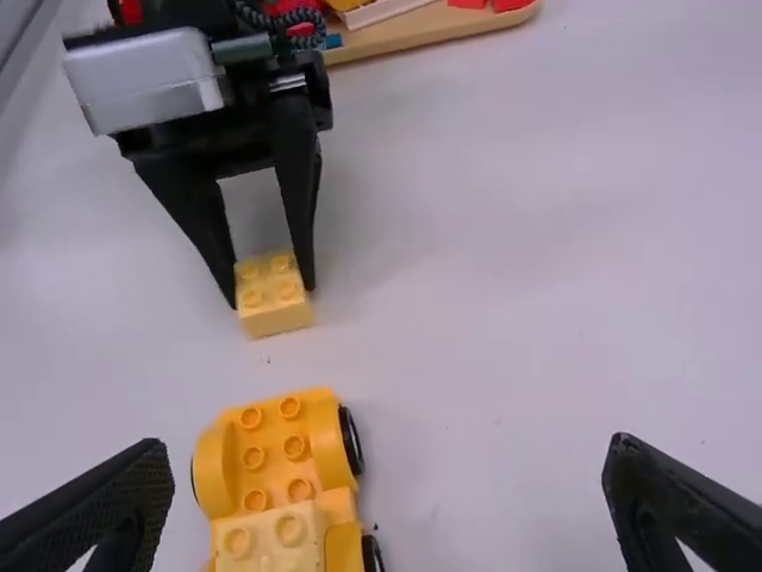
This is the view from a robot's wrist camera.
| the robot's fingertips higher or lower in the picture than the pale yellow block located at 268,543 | higher |
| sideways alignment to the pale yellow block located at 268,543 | left: 36 millimeters |
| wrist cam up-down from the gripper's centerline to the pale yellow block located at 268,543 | down: 59 millimeters |
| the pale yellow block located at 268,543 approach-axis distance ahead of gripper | 24 millimeters |
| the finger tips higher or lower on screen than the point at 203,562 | higher |
